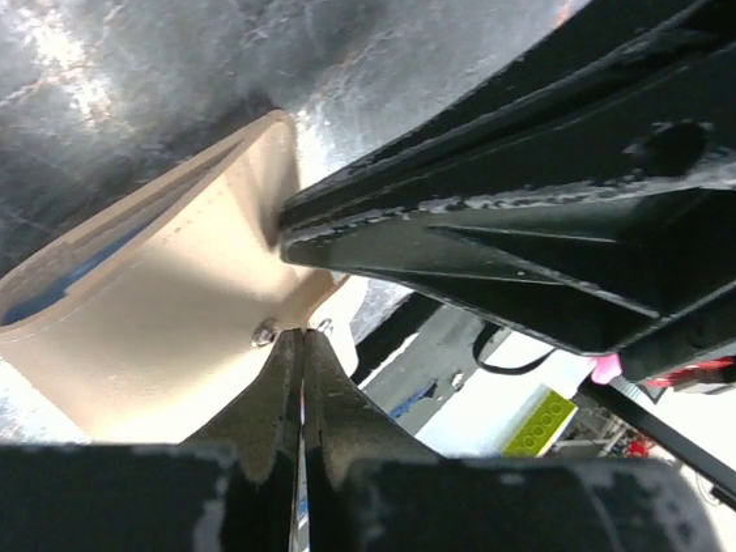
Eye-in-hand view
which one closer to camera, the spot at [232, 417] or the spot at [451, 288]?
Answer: the spot at [232, 417]
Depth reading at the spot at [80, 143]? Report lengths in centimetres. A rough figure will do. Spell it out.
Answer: ten centimetres
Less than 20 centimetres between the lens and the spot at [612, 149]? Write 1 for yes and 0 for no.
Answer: 1
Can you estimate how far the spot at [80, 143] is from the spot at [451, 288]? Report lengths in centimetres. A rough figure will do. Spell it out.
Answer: eight centimetres
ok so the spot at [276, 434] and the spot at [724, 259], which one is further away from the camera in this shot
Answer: the spot at [724, 259]
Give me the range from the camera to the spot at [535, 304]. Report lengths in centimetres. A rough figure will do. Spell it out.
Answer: fourteen centimetres
